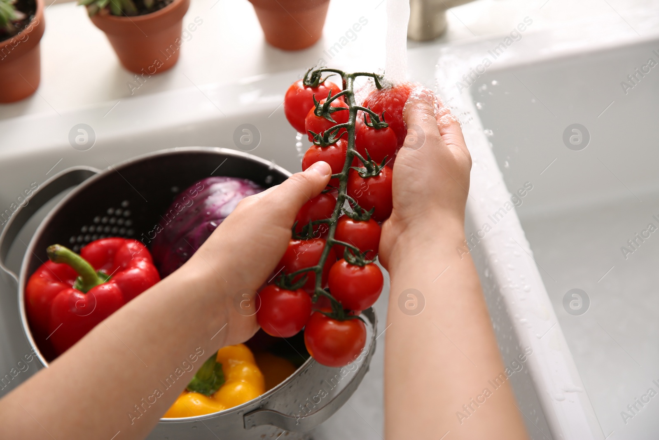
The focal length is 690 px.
- the red bell pepper at (84, 288) observed depth (metres): 0.463
- the red cherry tomato at (391, 106) distance from the cherry tomato at (306, 260) (metres): 0.106
- the cluster of cherry tomatoes camera range (metres): 0.374
- which farther the red cherry tomato at (391, 106) vs the surface at (519, 74): surface at (519, 74)
- Euclidean the red bell pepper at (84, 288)–the red cabbage at (196, 219) (metres): 0.087
- distance camera to the cherry tomato at (306, 260) (metres): 0.358
